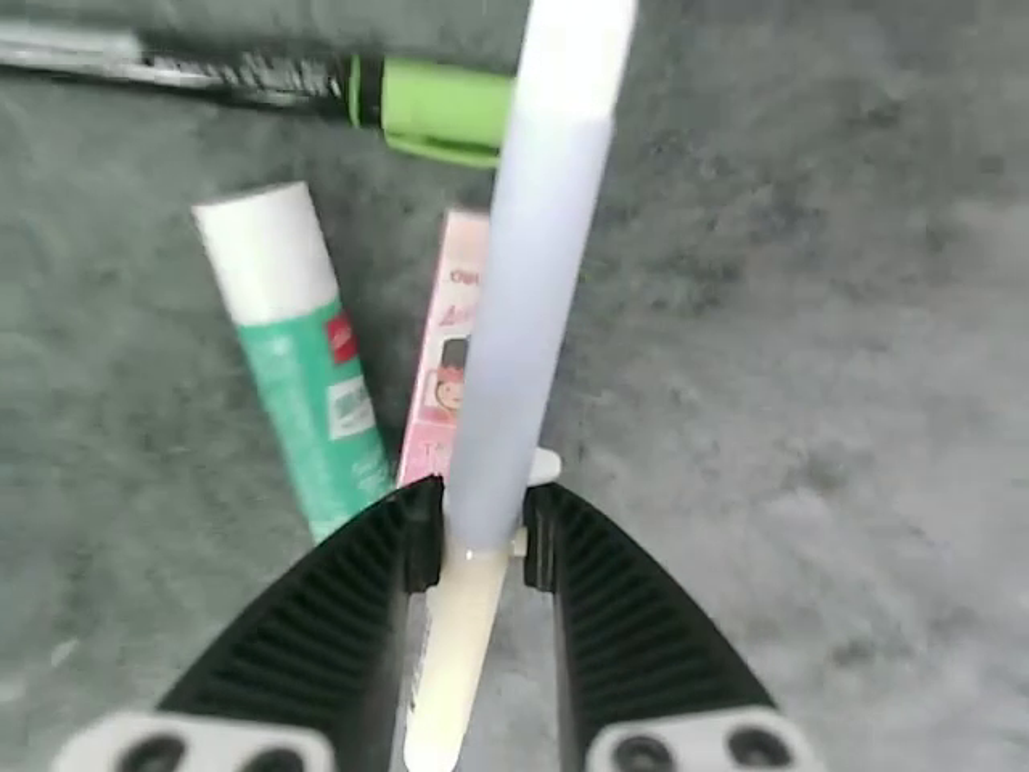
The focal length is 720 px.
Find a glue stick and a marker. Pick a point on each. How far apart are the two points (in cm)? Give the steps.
Glue stick: at (307, 386), depth ≈ 13.6 cm
Marker: at (431, 108), depth ≈ 12.9 cm
Gap in the image plane ≈ 5.5 cm
Depth gap = 13.6 - 12.9 = 0.7 cm
Total distance = sqrt(gap in the image plane^2 + depth gap^2) = sqrt(5.5^2 + 0.7^2) = 5.5 cm
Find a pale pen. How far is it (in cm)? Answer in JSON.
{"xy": [531, 275], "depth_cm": 10.1}
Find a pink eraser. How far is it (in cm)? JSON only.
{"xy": [457, 322], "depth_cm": 13.7}
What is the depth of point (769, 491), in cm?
17.8
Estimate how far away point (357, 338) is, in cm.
15.4
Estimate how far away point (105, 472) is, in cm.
15.8
